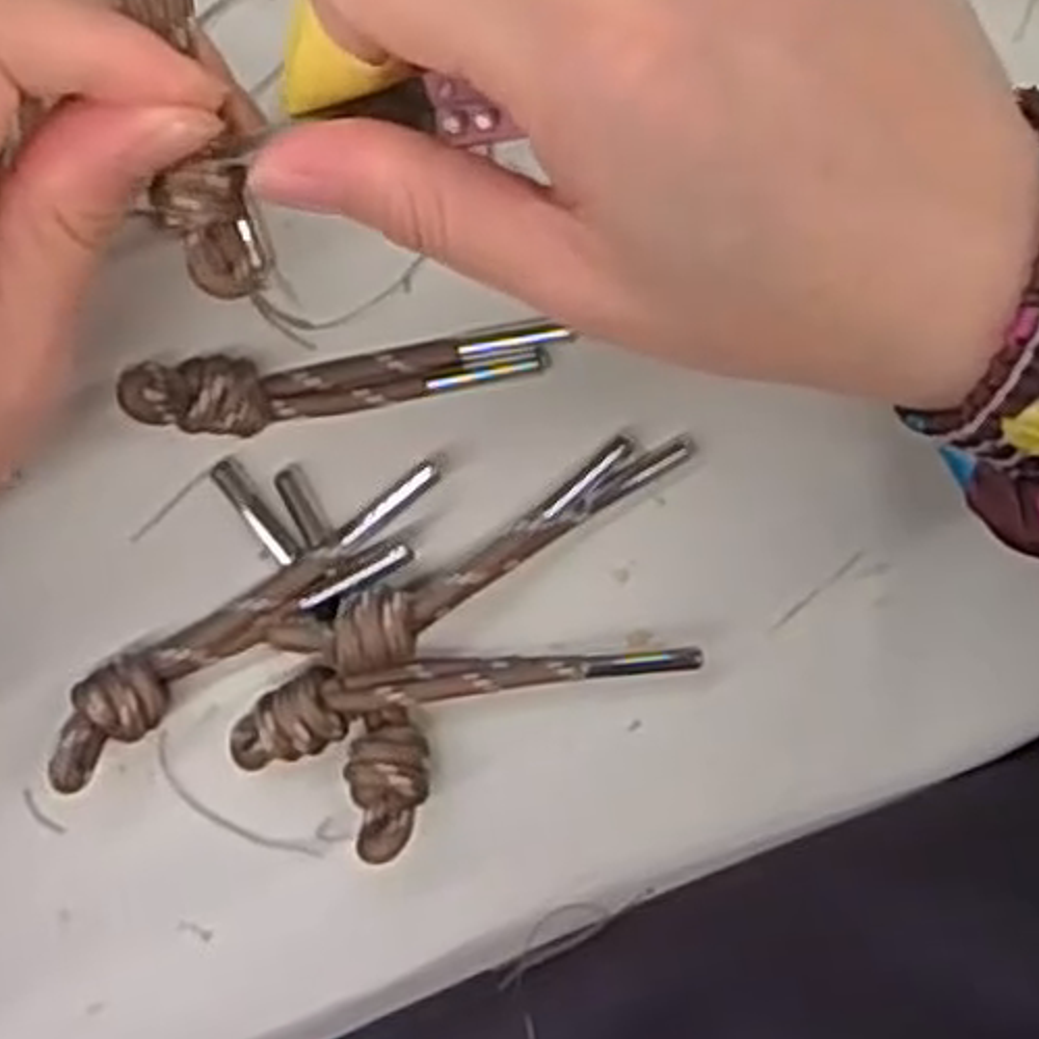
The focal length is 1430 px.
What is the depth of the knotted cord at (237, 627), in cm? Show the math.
Edge pixels: (49, 763), (446, 459)
Physical span ≈ 10.0 cm
Span in the image = √((446 − 49)² + (763 − 459)²) = 500 px
Depth = focal length × physical span / span in the image = 1430 × 10.0 / 500 = 28.6 cm
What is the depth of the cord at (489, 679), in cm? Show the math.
Edge pixels: (231, 750), (695, 646)
Physical span ≈ 9.7 cm
Span in the image = √((695 − 231)² + (750 − 646)²) = 476 px
Depth = focal length × physical span / span in the image = 1430 × 9.7 / 476 = 29.1 cm
